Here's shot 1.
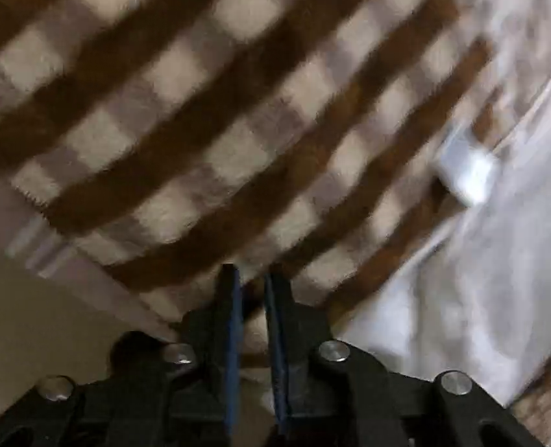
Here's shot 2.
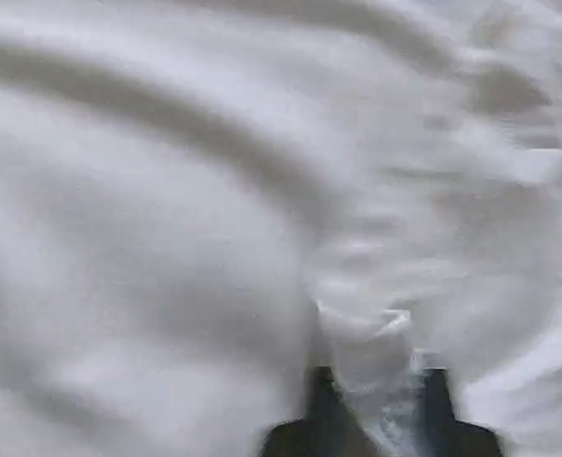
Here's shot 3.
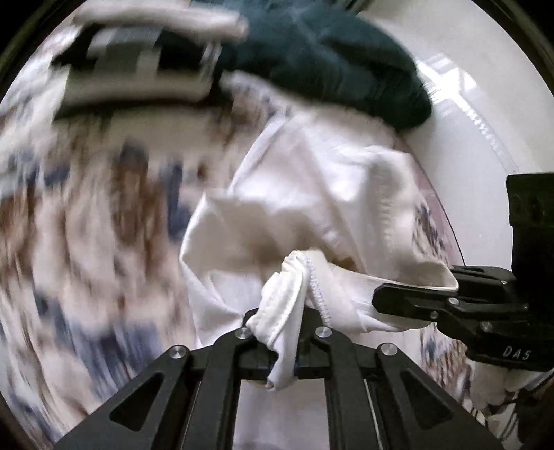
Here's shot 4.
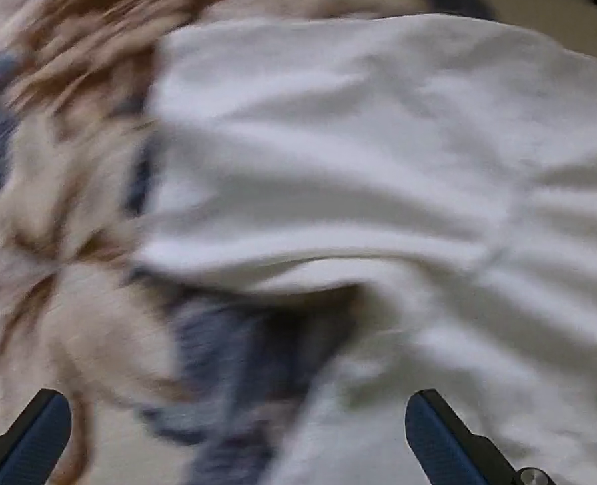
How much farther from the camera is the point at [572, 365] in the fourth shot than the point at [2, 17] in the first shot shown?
9.3 cm
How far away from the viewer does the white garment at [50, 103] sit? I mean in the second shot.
Roughly 13.2 cm
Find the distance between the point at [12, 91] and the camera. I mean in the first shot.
Roughly 8.8 cm
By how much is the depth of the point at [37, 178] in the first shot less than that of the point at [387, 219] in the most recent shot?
7.9 cm
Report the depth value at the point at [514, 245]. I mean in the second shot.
Roughly 13.0 cm
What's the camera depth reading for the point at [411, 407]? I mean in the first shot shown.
Roughly 7.3 cm
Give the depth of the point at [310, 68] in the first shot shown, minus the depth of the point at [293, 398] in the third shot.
-3.7 cm
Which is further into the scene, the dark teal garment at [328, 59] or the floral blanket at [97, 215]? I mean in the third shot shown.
The dark teal garment
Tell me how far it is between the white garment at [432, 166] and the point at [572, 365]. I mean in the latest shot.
Roughly 12.6 cm
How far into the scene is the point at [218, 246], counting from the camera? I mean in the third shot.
Roughly 14.1 cm
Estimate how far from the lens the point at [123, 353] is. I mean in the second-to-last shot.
Roughly 12.8 cm
